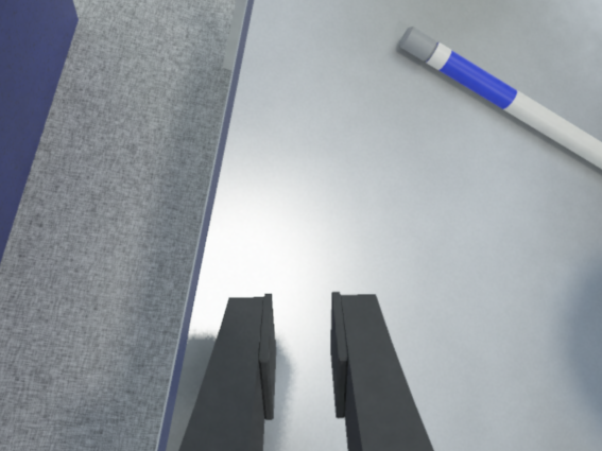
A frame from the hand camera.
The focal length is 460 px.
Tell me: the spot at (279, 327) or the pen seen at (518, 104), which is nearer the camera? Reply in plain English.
Measured from the camera, the closer of the spot at (279, 327) and the pen seen at (518, 104) is the spot at (279, 327).
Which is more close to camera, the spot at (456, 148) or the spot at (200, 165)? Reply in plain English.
Comparing the spot at (456, 148) with the spot at (200, 165), the nearer to the camera is the spot at (456, 148).
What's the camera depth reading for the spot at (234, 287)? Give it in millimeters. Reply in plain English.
From the lens, the spot at (234, 287) is about 125 mm away.
